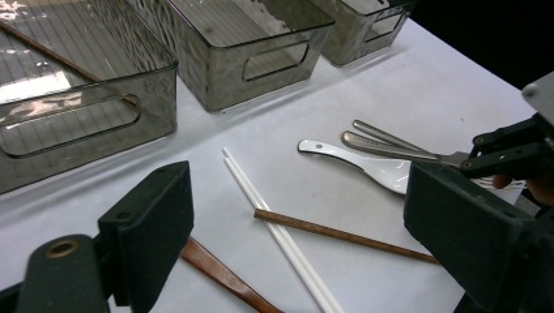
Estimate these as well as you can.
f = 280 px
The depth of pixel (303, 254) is 23 cm.
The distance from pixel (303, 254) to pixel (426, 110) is 28 cm.
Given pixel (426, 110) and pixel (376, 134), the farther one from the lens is pixel (426, 110).
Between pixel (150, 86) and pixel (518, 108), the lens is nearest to pixel (150, 86).
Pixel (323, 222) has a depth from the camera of 25 cm.
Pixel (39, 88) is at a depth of 25 cm.
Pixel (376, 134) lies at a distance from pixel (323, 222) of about 14 cm.
